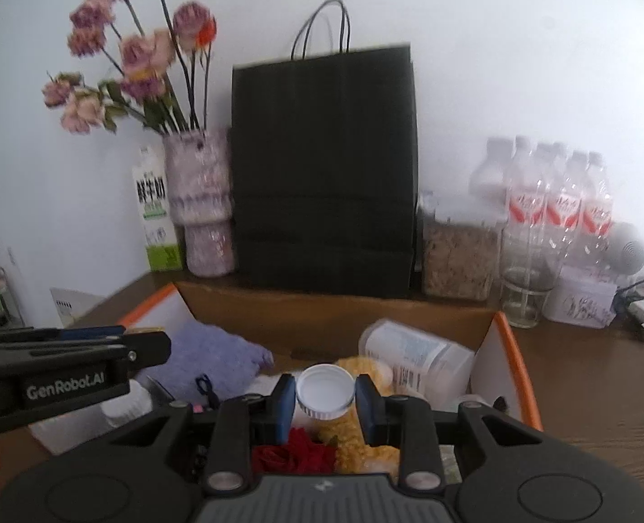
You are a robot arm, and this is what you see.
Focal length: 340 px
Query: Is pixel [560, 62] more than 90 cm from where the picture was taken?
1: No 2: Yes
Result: 1
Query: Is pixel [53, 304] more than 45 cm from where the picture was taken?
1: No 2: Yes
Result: 2
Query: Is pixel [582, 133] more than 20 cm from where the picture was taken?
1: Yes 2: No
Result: 1
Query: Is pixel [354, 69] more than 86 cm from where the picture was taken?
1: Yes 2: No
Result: 2
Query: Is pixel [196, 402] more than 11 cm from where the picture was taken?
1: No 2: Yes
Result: 2
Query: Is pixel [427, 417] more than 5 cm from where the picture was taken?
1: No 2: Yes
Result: 2
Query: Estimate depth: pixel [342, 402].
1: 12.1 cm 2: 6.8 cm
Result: 1
